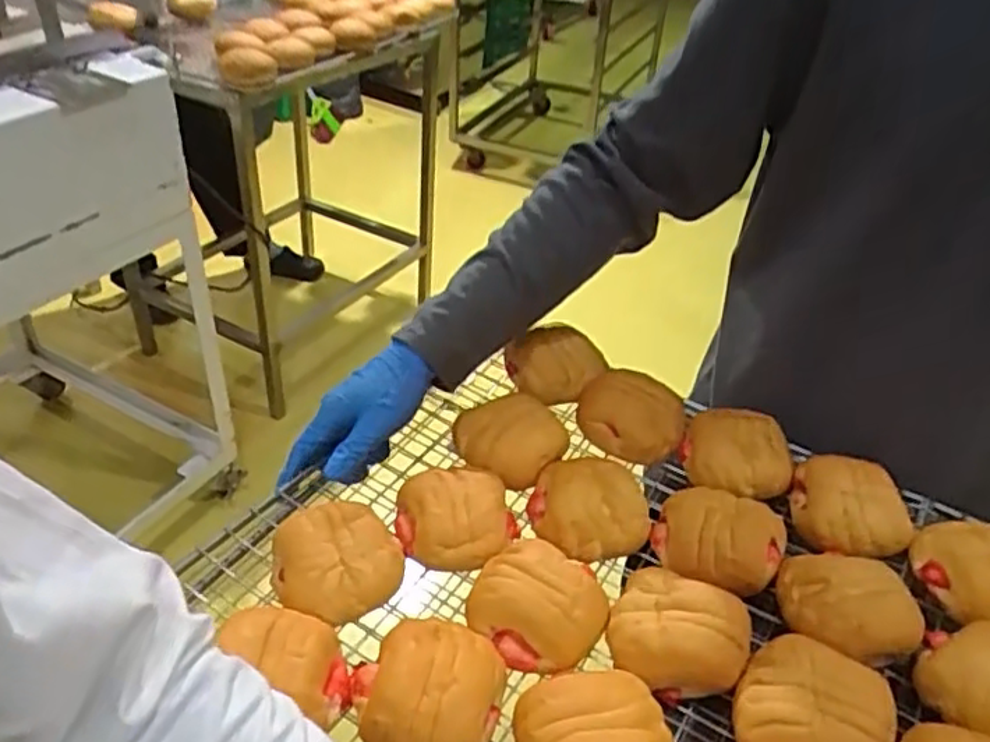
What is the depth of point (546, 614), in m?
0.531
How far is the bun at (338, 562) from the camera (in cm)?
55.6
